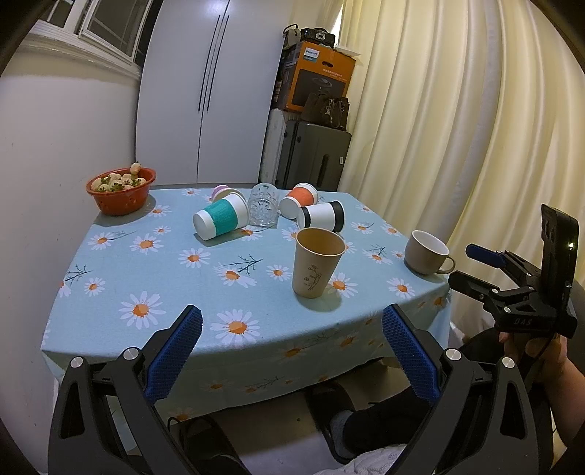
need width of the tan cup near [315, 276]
Roughly 5.8 centimeters.
